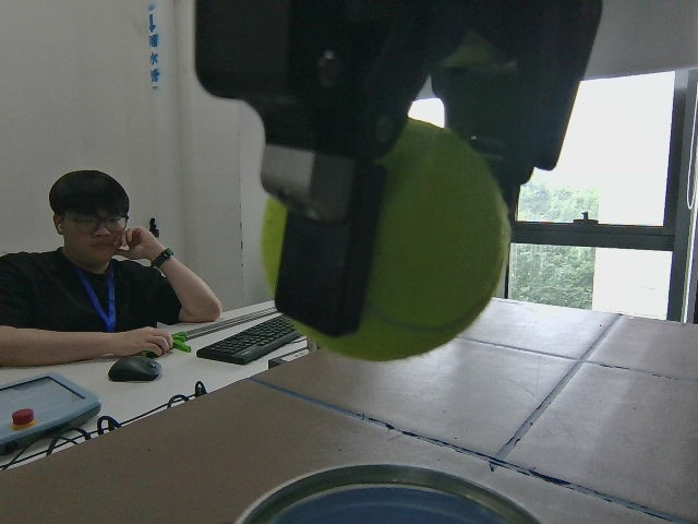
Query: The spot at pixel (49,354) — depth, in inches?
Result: Approximately 44.8 inches
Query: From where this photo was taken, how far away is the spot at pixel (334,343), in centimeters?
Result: Approximately 20.8 centimeters
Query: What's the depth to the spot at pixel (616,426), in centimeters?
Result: Approximately 62.7 centimeters
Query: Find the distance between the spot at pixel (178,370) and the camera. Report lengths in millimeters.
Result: Approximately 1103 millimeters
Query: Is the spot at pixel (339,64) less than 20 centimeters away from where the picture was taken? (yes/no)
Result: Yes
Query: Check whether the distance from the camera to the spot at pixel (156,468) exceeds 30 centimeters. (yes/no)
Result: Yes
